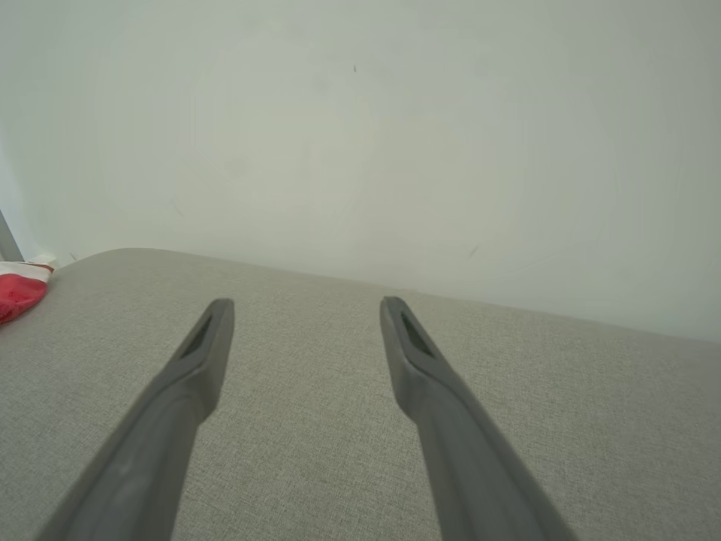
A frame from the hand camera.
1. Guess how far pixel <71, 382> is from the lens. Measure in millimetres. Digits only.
285
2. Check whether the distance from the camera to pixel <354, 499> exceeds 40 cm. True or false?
False
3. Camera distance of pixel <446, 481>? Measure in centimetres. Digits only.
6.8
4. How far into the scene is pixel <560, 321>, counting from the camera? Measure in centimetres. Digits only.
38.9
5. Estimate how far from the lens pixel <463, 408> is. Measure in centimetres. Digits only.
7.6
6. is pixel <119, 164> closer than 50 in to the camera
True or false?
True
